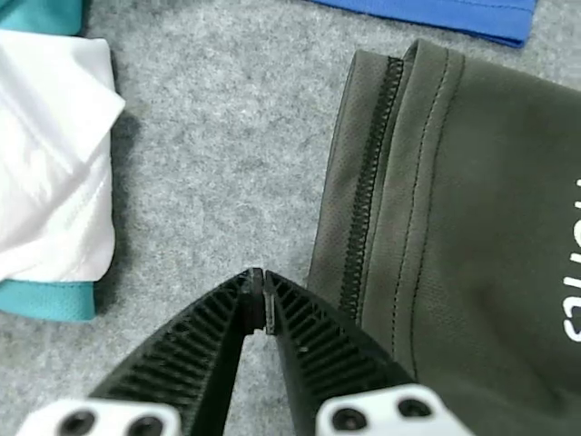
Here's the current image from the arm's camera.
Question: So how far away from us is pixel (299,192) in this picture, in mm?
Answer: The depth is 157 mm.

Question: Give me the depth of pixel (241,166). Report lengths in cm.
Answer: 16.0 cm or so.

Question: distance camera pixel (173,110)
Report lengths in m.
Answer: Roughly 0.164 m.

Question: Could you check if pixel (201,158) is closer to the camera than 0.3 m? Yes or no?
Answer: Yes

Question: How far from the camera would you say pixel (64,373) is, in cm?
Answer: Looks like 15.4 cm.

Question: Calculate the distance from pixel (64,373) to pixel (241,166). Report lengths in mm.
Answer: Close to 101 mm.

